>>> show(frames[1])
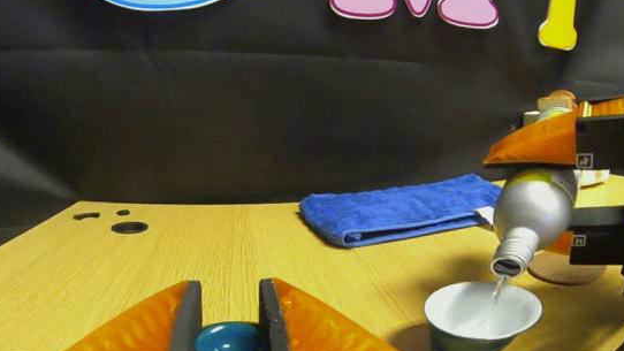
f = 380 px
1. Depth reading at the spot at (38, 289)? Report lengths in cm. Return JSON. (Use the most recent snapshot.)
{"answer_cm": 26.9}
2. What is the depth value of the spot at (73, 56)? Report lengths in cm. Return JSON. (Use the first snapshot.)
{"answer_cm": 44.6}
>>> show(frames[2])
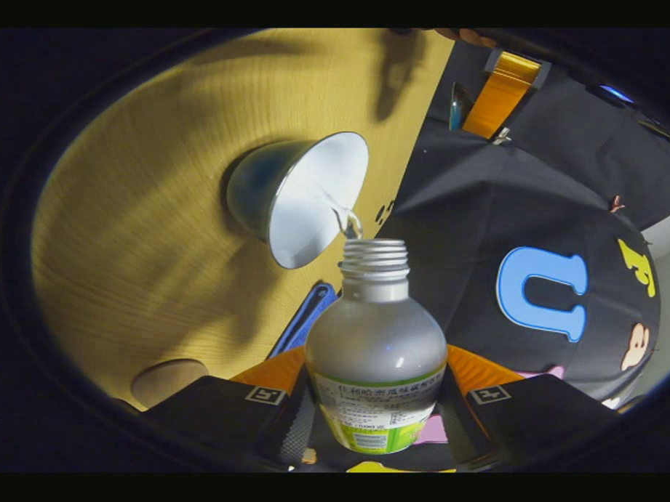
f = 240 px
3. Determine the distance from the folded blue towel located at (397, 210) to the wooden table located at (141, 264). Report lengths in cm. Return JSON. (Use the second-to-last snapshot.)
{"answer_cm": 35.8}
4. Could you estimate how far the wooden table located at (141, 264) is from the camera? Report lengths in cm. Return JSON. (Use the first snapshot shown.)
{"answer_cm": 37.9}
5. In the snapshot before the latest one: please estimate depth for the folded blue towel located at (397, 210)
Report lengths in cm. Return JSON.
{"answer_cm": 53.8}
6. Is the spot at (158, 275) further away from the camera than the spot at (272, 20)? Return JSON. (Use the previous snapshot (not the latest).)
{"answer": false}
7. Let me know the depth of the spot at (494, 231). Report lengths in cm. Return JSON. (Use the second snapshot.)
{"answer_cm": 47.1}
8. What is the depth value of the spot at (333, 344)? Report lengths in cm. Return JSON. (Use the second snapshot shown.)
{"answer_cm": 8.0}
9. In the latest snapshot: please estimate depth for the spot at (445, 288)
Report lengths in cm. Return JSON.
{"answer_cm": 52.7}
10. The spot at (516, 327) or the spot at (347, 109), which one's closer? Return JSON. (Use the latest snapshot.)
{"answer": "spot at (347, 109)"}
